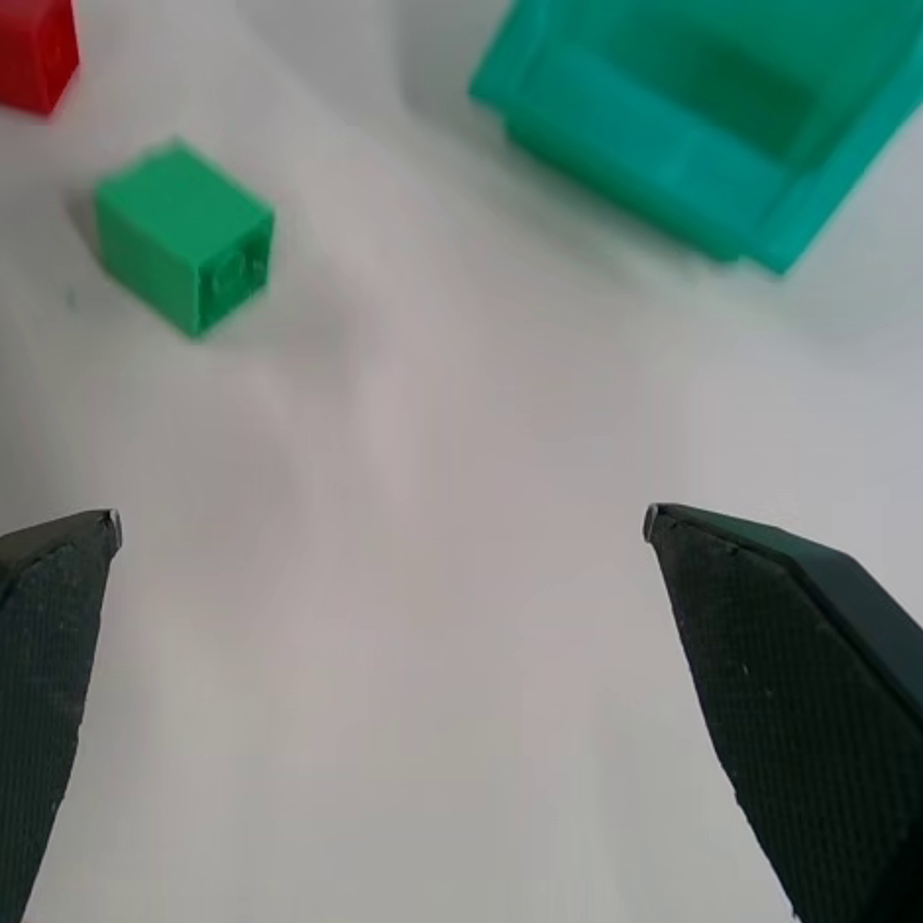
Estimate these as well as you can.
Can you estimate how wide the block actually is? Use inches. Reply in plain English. The block has a width of 2.0 inches.
